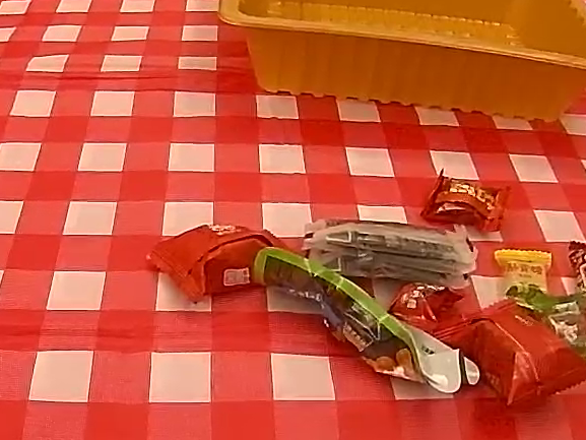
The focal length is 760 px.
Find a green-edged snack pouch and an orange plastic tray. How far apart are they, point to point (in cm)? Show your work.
Green-edged snack pouch: pixel (396, 349), depth ≈ 33.9 cm
Orange plastic tray: pixel (469, 18), depth ≈ 62.9 cm
Gap in the image plane ≈ 28.0 cm
Depth gap = 62.9 - 33.9 = 29.0 cm
Straight-line distance = √(gap in the image plane² + depth gap²) = √(28.0² + 29.0²) = 40.3 cm
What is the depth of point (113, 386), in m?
0.33
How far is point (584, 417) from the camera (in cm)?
34.1
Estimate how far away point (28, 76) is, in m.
0.51
